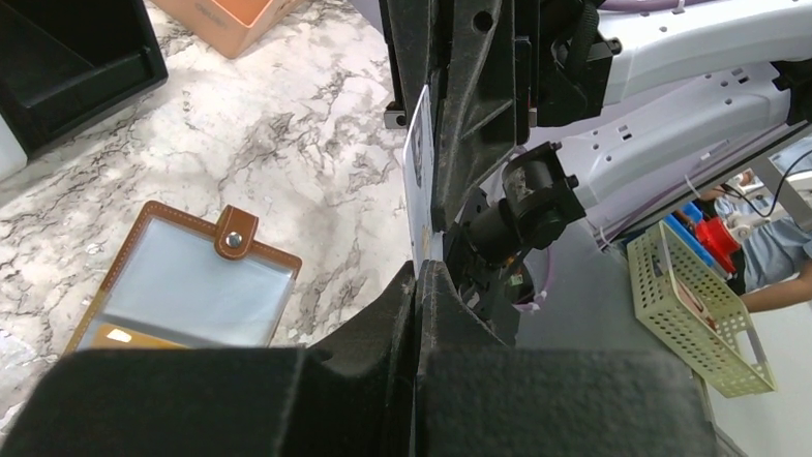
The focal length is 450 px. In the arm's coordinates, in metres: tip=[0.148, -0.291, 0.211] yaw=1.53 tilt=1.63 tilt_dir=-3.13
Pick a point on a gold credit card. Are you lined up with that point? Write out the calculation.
Gold credit card: pixel (114, 337)
Where the gripper would land if lowered vertically: (208, 433)
Offset right in the picture: about -0.067 m
Offset up in the picture: about 0.032 m
Picture right, in the arm's axes = (cos(yaw), sin(yaw)) = (cos(1.53), sin(1.53)) = (0.041, 0.999)
Picture up, in the arm's axes = (-sin(yaw), cos(yaw)) = (-0.999, 0.041)
Move = offset right * picture right + offset up * picture up = -0.067 * (0.041, 0.999) + 0.032 * (-0.999, 0.041) = (-0.035, -0.066) m
New position = tip + move = (0.148, -0.291) + (-0.035, -0.066) = (0.113, -0.357) m
Distance to move = sqrt((-0.035)^2 + (-0.066)^2) = 0.075 m
Lined up (within 0.02 m)? 0.075 >= 0.02, so no
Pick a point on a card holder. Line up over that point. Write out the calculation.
Card holder: pixel (196, 286)
Where the gripper would land if lowered vertically: (208, 433)
Offset right in the picture: about -0.042 m
Offset up in the picture: about 0.070 m
Picture right, in the arm's axes = (cos(yaw), sin(yaw)) = (cos(1.53), sin(1.53)) = (0.041, 0.999)
Picture up, in the arm's axes = (-sin(yaw), cos(yaw)) = (-0.999, 0.041)
Move = offset right * picture right + offset up * picture up = -0.042 * (0.041, 0.999) + 0.070 * (-0.999, 0.041) = (-0.072, -0.039) m
New position = tip + move = (0.148, -0.291) + (-0.072, -0.039) = (0.076, -0.330) m
Distance to move = sqrt((-0.072)^2 + (-0.039)^2) = 0.082 m
Lined up before moving (within 0.02 m)? 0.082 >= 0.02, so no
